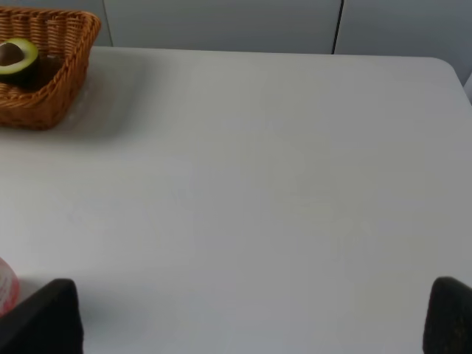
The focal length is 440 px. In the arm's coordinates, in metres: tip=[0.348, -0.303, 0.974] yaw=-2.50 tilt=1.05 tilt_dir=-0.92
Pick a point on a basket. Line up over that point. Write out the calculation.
Basket: pixel (44, 88)
Spot straight below the gripper: below the image
Gap right in the image ≈ -0.212 m
Gap up in the image ≈ 0.328 m
Image right, in the arm's axes = (cos(yaw), sin(yaw)) = (cos(-2.50), sin(-2.50)) = (-0.801, -0.598)
Image up, in the arm's axes = (-sin(yaw), cos(yaw)) = (0.598, -0.801)
Move = gap right * image right + gap up * image up = -0.212 * (-0.801, -0.598) + 0.328 * (0.598, -0.801) = (0.366, -0.136) m
New position = tip + move = (0.348, -0.303) + (0.366, -0.136) = (0.714, -0.439) m
Length of the move = sqrt(0.366^2 + (-0.136)^2) = 0.390 m
Already lined up (within 0.02 m)? 0.390 >= 0.02, so no
